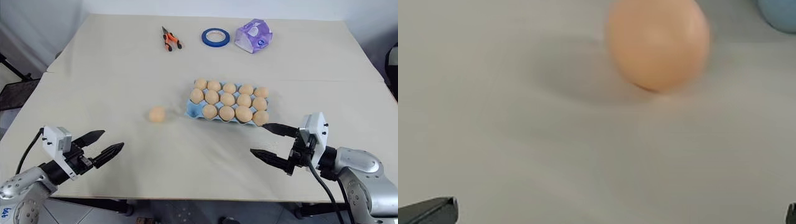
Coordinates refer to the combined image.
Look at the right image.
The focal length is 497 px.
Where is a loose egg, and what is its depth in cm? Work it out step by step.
Location: (658, 37)
Edge pixels: (605, 37), (710, 37)
Span in the image = 710 - 605 = 105 px
Real span ≈ 4.1 cm
Distance from the camera = focal length · real span / span in the image = 497 · 4.1 / 105 = 19.4 cm
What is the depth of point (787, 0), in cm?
23.8
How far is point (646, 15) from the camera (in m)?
0.186
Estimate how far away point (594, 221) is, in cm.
14.9
